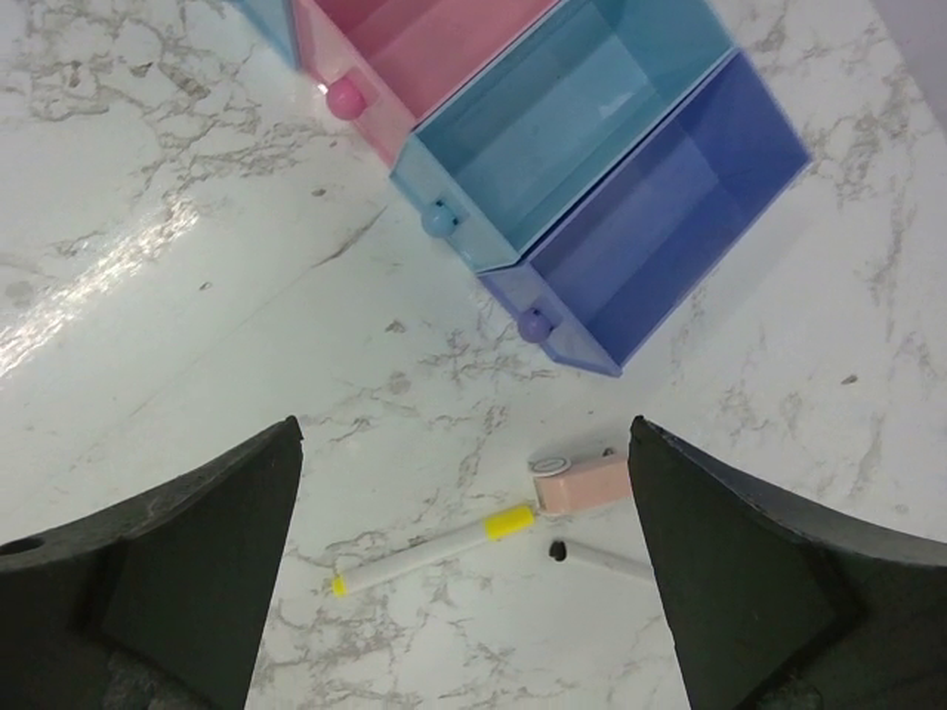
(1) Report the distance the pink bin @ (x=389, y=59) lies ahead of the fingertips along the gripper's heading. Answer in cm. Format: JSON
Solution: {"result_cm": 25.0}
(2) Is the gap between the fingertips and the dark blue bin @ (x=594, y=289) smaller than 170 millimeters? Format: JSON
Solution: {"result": false}
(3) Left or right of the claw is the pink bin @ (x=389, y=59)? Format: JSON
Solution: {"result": "left"}
